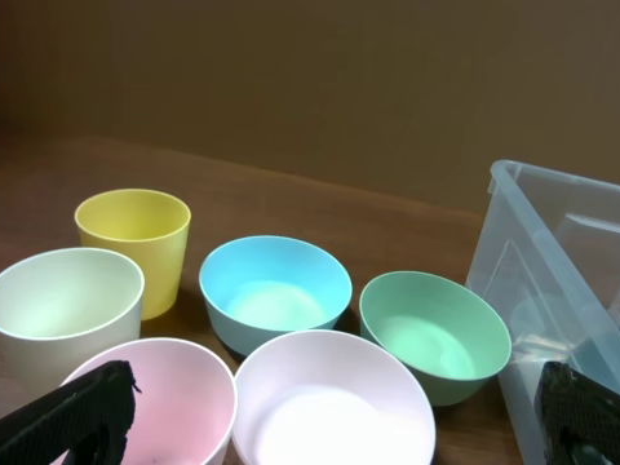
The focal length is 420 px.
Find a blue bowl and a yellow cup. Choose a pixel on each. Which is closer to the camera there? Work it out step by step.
Blue bowl: pixel (275, 283), depth ≈ 38.8 cm
Yellow cup: pixel (132, 220), depth ≈ 33.4 cm
Compare the depths: 33.4 < 38.8
Answer: yellow cup
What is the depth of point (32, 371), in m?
0.209
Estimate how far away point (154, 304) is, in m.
0.320
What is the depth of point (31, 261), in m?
0.237
